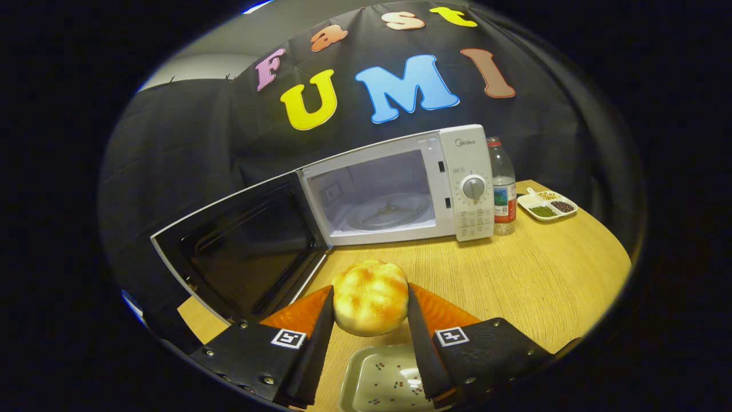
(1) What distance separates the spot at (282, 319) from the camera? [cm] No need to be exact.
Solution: approximately 8 cm
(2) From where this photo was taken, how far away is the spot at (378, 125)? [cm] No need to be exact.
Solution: approximately 60 cm
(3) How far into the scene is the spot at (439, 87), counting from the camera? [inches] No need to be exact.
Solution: approximately 18 in
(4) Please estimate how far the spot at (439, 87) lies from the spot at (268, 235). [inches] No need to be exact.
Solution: approximately 27 in
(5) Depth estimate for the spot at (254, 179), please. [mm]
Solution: approximately 846 mm
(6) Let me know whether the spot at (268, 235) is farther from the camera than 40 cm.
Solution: no
